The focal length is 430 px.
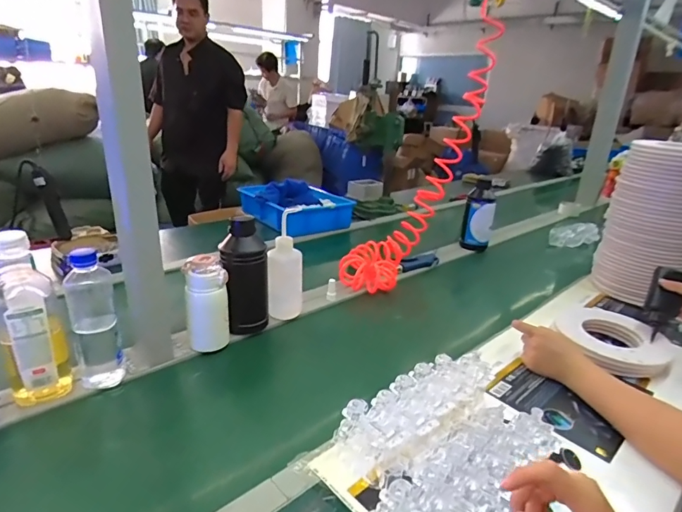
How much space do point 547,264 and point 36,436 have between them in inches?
54.22

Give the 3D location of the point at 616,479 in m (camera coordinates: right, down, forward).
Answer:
(0.358, 0.289, 0.553)

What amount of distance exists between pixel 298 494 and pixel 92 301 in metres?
0.391

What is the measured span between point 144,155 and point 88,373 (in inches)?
13.36

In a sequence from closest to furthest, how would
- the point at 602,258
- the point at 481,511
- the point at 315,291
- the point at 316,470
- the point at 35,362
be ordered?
1. the point at 481,511
2. the point at 316,470
3. the point at 35,362
4. the point at 315,291
5. the point at 602,258

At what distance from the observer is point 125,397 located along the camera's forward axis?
0.655 metres

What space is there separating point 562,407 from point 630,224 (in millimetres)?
609

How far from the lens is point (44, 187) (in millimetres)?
1025

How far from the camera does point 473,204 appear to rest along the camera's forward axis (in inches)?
51.54

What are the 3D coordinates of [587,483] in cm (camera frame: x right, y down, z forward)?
(20.6, 19.0, 35.7)

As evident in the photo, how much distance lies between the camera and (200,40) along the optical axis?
232.8 centimetres

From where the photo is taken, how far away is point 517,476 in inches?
13.91

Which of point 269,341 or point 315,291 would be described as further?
point 315,291

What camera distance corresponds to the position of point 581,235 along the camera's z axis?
4.676ft

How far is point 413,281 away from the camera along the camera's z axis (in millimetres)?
1131

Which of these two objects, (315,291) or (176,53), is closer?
(315,291)

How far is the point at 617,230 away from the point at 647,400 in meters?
0.576

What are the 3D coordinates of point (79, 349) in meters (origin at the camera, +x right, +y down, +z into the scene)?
(-0.397, 0.142, 0.648)

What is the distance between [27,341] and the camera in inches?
22.35

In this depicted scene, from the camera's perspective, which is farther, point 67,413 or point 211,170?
point 211,170

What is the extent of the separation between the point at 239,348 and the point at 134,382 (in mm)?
193

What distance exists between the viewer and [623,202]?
41.07 inches

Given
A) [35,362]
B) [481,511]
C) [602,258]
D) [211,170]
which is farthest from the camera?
[211,170]
